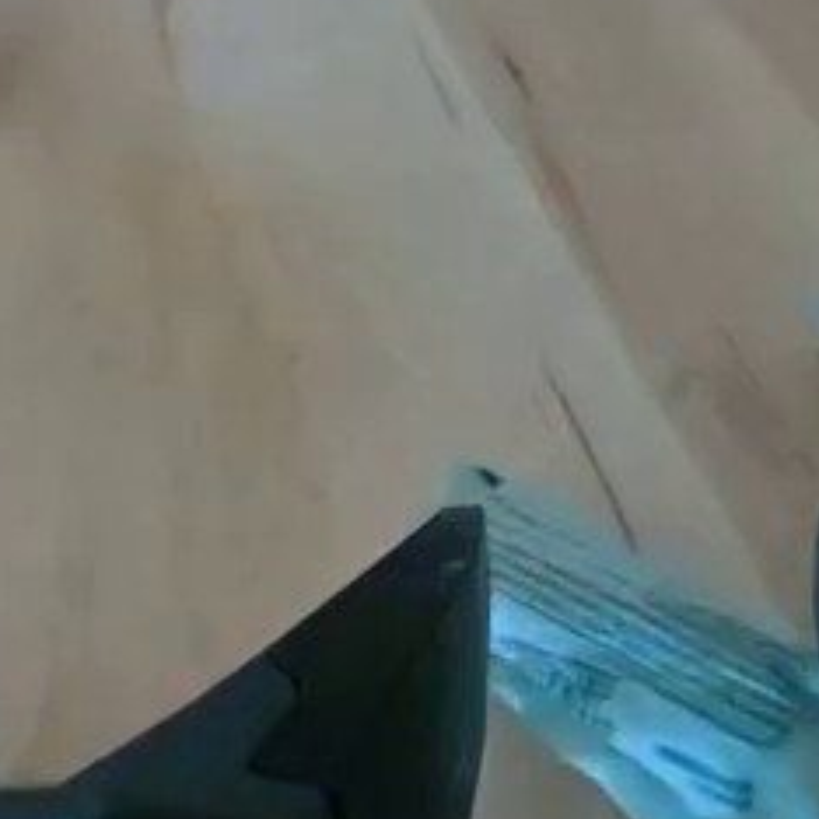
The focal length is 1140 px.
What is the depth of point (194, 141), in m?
0.188
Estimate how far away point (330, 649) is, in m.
0.076
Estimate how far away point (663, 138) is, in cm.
17.6
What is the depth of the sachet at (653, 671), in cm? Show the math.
Real size: about 2.2 cm
Edge pixels: (575, 769), (709, 602)
Size in the image = sqrt((709 - 575)^2 + (769 - 602)^2) = 214 px
Distance = focal length * real size / size in the image = 1140 * 2.2 / 214 = 11.7 cm
